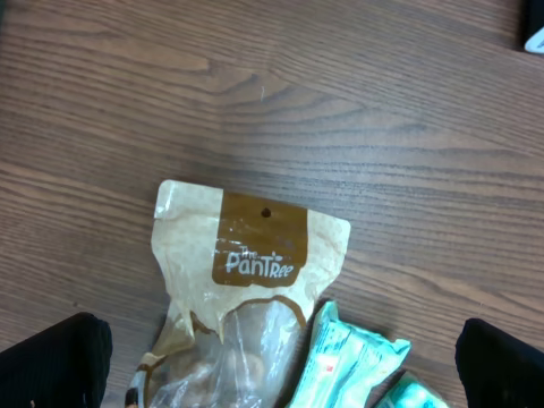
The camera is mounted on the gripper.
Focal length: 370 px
Input: Does shifting the gripper leftward increase its distance from the teal wrapper located at (353, 358)? Answer yes or no.
Output: yes
Input: Say the robot moves its gripper 19 cm forward in the direction it's pointing. Would the fingertips end up past where they'd be level with the pantree pouch located at (249, 251)? Answer yes or no.
Output: yes
Input: For a robot that picked up the pantree pouch located at (249, 251), which way would it carry it to reach the teal wrapper located at (353, 358), left or right in the frame?
Output: right
Input: In the image, to move the teal wrapper located at (353, 358) to the pantree pouch located at (249, 251), is the direction down or up?
Output: up
